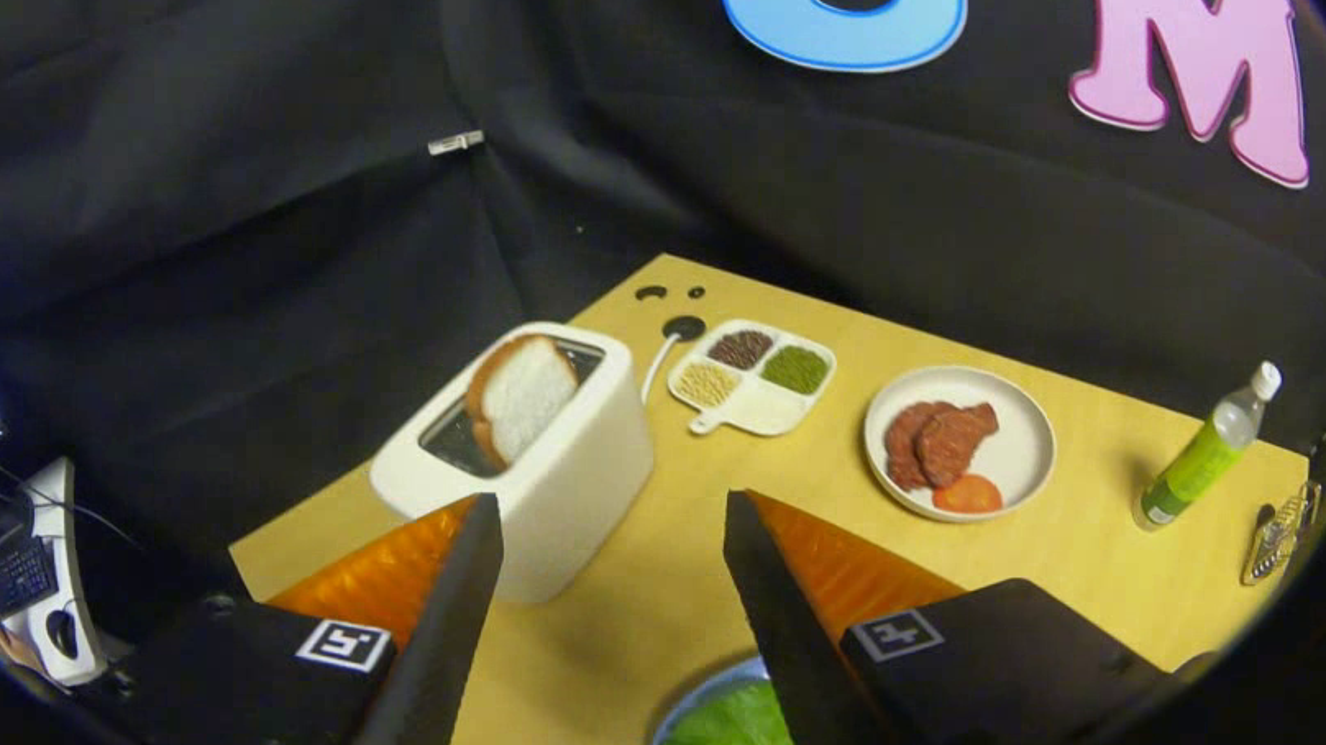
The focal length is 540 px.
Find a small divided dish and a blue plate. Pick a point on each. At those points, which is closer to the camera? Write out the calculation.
Small divided dish: at (750, 378), depth: about 54.5 cm
Blue plate: at (750, 670), depth: about 28.3 cm
Compare the depths: 28.3 < 54.5
Closer to the camera: blue plate
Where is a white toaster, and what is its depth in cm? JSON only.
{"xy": [568, 484], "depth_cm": 34.1}
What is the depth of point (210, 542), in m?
0.688
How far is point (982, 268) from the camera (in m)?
0.528
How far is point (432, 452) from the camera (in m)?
0.338
